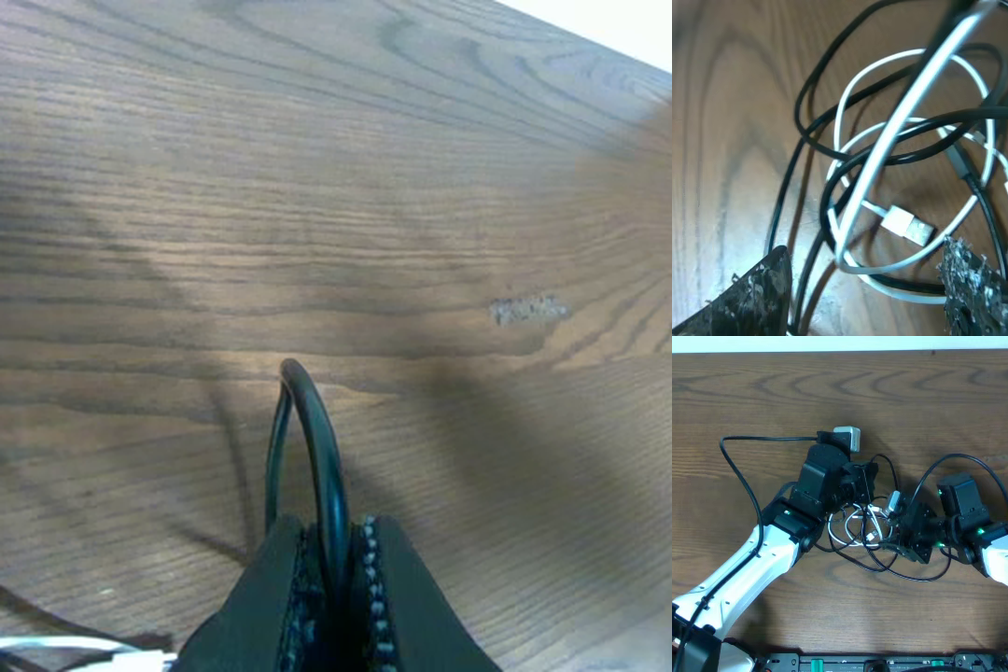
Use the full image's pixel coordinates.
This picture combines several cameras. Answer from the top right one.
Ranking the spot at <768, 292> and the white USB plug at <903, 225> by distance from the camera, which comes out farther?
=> The white USB plug at <903, 225>.
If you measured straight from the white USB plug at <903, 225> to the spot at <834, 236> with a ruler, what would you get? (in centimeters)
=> Approx. 3.9 centimeters.
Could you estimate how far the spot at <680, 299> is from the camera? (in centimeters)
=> Approx. 18.6 centimeters.
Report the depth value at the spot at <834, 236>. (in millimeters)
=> Approx. 172 millimeters.
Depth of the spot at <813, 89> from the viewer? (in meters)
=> Approx. 0.218 meters.
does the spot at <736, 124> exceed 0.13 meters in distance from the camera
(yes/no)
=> Yes.
